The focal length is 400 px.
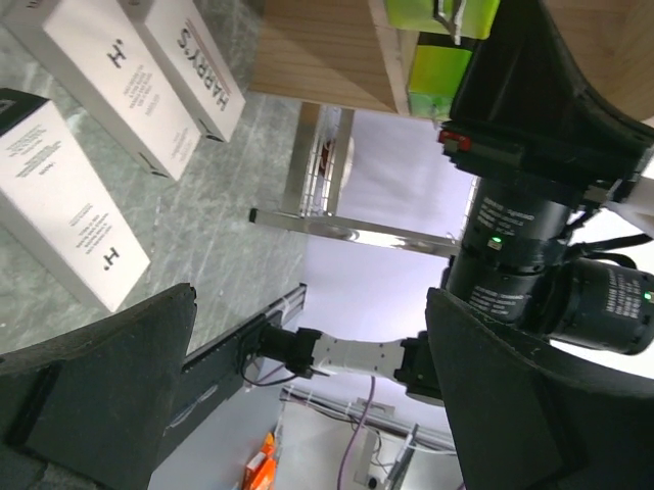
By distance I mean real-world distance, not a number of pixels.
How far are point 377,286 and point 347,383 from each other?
0.276 meters

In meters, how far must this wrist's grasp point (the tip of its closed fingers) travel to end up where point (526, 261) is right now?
0.151

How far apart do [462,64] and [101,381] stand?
1.280ft

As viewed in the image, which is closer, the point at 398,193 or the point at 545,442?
the point at 545,442

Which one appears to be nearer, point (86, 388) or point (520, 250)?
point (86, 388)

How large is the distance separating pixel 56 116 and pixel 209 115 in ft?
0.570

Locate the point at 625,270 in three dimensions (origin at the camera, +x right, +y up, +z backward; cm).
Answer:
(18.9, -1.4, -24.9)

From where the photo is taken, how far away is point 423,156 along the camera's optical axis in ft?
3.139

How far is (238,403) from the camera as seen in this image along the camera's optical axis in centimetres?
77.7

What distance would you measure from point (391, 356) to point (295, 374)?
230 mm

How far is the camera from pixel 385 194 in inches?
39.03

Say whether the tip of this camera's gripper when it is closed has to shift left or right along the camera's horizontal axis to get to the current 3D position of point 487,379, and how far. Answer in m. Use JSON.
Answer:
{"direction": "right", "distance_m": 0.043}

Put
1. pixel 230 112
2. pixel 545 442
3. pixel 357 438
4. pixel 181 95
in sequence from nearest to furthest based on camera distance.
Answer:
pixel 545 442
pixel 181 95
pixel 230 112
pixel 357 438

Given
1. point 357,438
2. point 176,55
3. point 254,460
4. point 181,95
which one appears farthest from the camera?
point 357,438

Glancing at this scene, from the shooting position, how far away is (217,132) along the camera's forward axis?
427mm

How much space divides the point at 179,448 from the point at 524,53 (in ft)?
2.049

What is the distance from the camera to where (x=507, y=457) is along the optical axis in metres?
0.081

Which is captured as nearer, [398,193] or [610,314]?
[610,314]

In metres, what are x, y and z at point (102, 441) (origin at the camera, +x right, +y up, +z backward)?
(-0.050, -0.043, -0.088)

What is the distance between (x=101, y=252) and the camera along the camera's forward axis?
301mm

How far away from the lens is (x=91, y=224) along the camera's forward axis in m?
0.284

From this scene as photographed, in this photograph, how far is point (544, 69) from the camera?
205 millimetres

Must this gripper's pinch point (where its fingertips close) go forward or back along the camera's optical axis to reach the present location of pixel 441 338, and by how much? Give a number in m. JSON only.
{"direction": "back", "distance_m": 0.023}

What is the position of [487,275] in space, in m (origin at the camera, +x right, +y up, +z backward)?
(0.101, -0.017, -0.249)

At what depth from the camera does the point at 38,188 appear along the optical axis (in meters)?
0.239

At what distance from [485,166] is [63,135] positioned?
0.834 feet

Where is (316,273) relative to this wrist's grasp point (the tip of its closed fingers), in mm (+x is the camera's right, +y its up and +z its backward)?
(-19, -50, -915)
